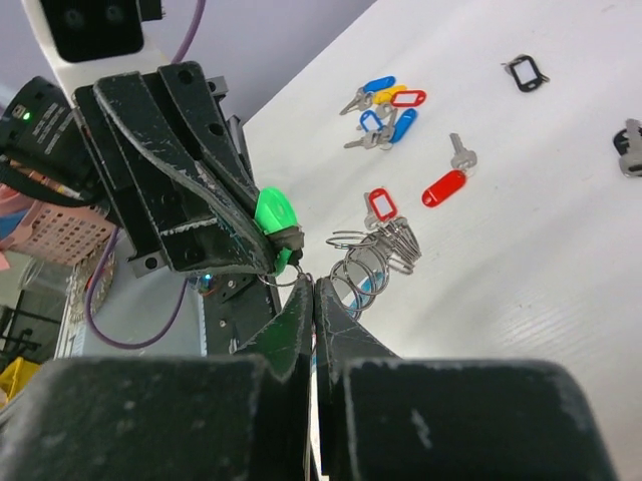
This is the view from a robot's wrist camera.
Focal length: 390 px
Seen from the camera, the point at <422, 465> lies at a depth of three centimetres.
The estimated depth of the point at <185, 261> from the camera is twenty centimetres.
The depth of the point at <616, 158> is thirty-one centimetres.
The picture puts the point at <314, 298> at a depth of twelve centimetres.
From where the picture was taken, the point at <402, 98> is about forty-nine centimetres away.
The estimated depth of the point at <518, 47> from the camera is forty-one centimetres.
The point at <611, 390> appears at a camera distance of twenty-five centimetres.
